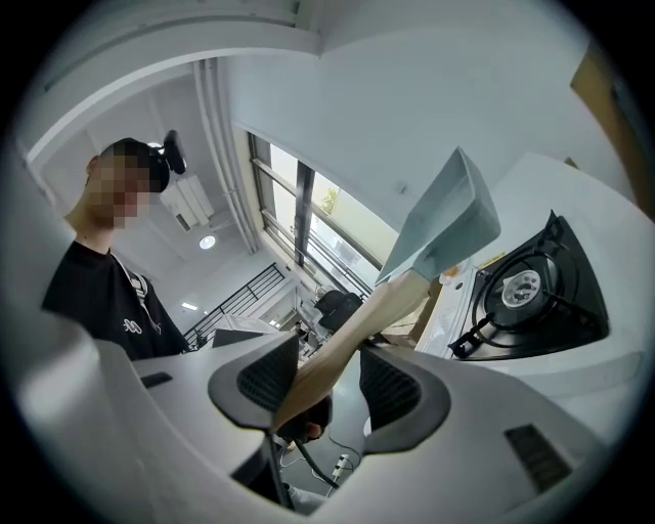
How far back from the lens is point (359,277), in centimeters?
303.2 cm
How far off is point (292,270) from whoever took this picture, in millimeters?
4999 mm
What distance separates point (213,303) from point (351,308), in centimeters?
582.7 cm
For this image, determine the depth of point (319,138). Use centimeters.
135.7 cm
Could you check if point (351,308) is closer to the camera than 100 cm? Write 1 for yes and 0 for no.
0
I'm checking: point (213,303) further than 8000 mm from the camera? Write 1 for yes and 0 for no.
0
